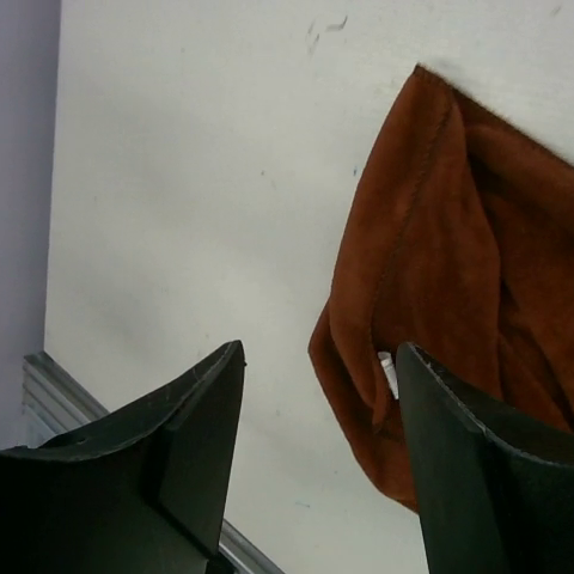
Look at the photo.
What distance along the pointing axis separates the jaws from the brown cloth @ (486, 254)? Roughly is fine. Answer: 8 cm
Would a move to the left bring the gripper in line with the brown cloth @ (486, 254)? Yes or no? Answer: No
